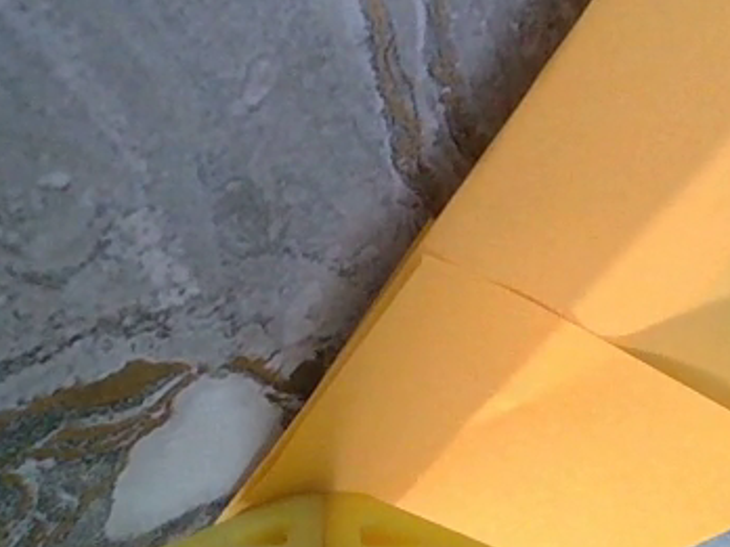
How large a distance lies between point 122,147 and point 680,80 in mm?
57

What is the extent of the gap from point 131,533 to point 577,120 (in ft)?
0.193

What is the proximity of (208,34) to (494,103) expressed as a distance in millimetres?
32

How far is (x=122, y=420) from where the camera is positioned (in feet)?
0.237

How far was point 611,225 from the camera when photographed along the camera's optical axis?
0.090 metres

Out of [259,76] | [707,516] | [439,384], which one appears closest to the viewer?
[259,76]

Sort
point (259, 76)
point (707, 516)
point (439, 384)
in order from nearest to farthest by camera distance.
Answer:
point (259, 76) → point (439, 384) → point (707, 516)

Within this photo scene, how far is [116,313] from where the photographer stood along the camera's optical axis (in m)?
0.067

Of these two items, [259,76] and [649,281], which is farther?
[649,281]

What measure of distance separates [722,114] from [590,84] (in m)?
0.020

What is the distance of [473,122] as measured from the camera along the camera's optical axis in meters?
0.081

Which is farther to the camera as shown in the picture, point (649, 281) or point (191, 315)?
point (649, 281)

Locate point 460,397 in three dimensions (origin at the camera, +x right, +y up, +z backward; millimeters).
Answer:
(10, -13, -90)

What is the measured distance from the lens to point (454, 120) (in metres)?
0.079

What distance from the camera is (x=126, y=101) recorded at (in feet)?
0.194

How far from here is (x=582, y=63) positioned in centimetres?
7.8

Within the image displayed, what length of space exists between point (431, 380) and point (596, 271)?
0.073 ft

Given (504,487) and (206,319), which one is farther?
(504,487)

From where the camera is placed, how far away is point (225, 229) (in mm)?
69

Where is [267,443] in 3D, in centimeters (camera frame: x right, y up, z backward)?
(-1.0, -1.7, -8.5)

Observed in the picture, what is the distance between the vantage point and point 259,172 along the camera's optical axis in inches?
2.71

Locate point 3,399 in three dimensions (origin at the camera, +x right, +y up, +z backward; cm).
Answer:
(-2.9, -1.0, -6.4)
